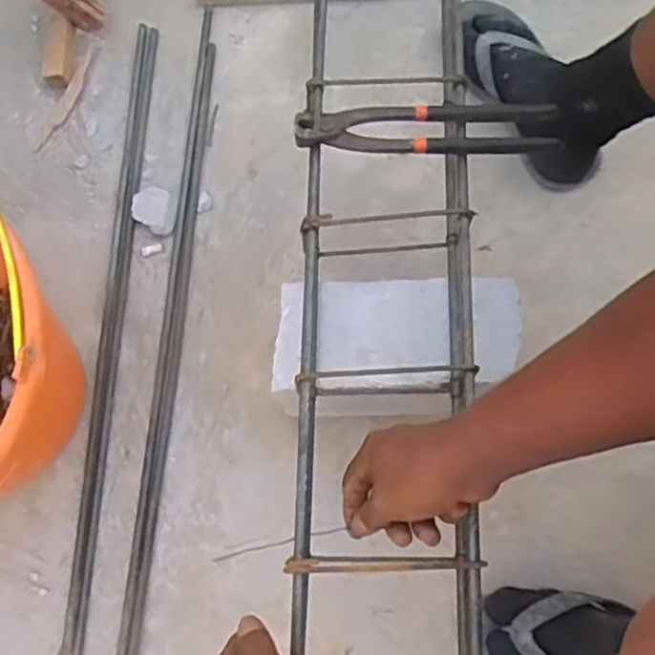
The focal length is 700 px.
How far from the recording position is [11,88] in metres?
0.900

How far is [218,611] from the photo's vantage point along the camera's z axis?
2.396 feet

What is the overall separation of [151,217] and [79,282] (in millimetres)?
112

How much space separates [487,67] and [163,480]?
0.598 metres

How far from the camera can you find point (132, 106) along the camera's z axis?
0.885 m

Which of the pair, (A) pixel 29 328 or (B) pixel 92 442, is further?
(B) pixel 92 442

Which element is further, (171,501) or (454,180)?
(171,501)

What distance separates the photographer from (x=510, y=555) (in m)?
0.723

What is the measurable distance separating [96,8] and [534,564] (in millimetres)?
842

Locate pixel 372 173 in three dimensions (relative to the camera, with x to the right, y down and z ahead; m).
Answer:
(0.055, -0.186, 0.838)

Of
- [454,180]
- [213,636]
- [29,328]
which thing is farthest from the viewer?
[213,636]

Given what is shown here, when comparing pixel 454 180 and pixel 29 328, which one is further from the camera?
pixel 454 180

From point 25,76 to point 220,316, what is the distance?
0.431m

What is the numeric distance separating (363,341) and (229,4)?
1.759ft

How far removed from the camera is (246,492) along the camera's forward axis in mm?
748

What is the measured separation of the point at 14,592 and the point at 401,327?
19.47 inches

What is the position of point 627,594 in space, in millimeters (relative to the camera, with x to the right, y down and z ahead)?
(315, 280, 729)

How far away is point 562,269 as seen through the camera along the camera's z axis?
797 mm

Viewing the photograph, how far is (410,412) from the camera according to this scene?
2.414 feet

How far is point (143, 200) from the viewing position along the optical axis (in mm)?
831

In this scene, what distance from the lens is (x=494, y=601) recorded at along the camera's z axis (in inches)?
28.03

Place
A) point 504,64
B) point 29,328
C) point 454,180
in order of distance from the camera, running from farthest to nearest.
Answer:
point 504,64, point 454,180, point 29,328

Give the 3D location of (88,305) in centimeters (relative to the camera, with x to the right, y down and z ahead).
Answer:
(-27.2, -2.6, 79.1)
